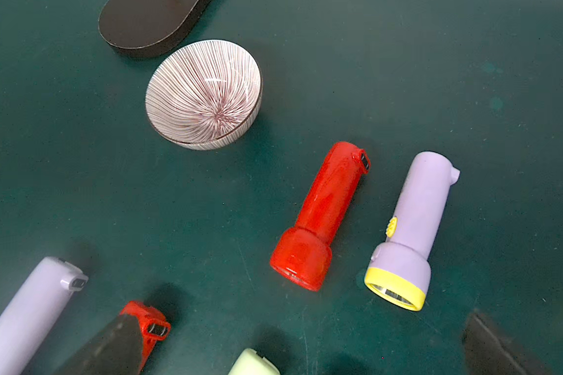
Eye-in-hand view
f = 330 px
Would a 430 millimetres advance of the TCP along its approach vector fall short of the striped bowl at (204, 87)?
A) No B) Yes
A
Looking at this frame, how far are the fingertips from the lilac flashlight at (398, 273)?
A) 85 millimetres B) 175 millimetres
B
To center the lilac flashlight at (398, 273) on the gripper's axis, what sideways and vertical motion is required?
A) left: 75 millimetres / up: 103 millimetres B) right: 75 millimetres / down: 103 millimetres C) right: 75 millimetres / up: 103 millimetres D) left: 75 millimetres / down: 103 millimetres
B
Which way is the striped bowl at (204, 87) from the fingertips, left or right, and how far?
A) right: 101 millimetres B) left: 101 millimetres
B
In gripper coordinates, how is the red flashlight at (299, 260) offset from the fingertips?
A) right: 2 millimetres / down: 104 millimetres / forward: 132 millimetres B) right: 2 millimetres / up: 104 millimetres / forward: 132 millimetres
A
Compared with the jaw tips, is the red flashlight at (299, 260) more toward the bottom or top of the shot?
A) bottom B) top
B
